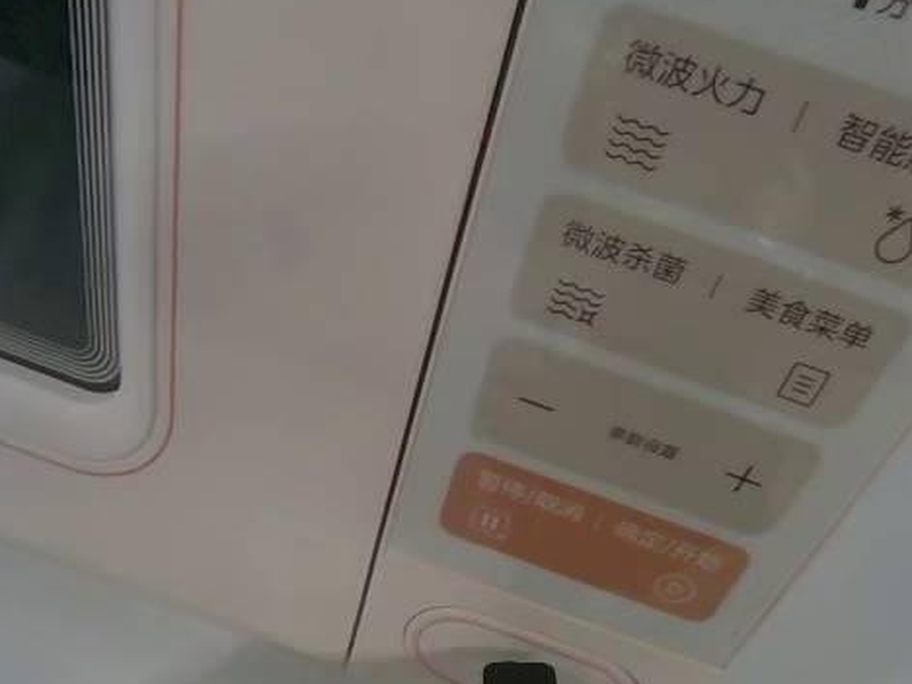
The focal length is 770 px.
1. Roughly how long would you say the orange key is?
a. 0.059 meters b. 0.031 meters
a.
